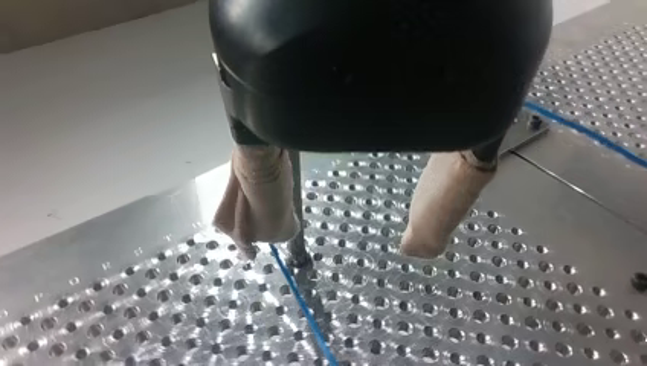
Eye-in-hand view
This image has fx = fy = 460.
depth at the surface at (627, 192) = 34.0 cm
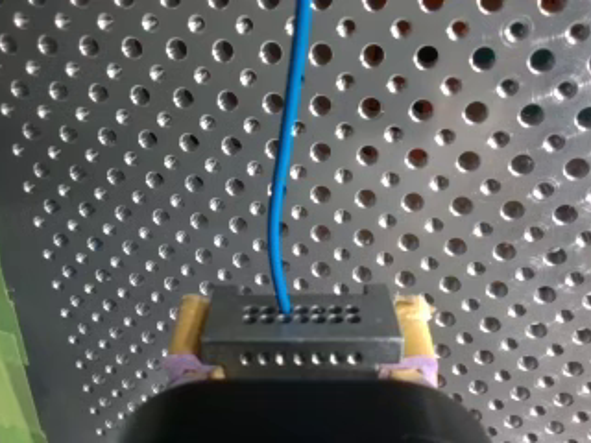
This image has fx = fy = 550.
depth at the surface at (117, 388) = 34.2 cm
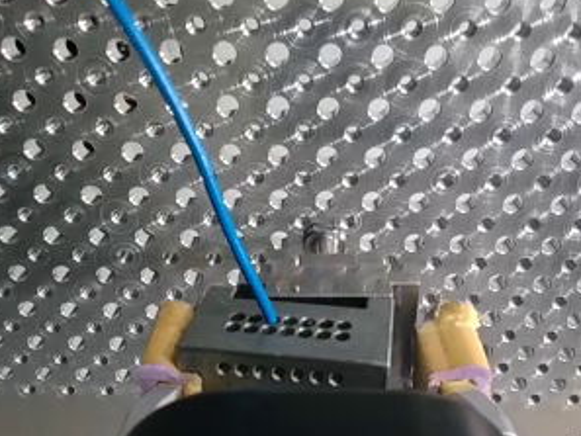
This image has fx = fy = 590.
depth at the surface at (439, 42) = 22.5 cm
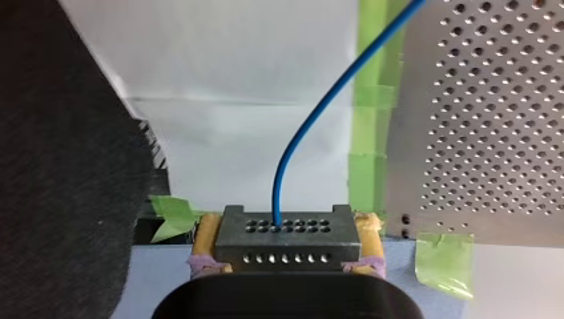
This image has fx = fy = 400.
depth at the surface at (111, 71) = 46.6 cm
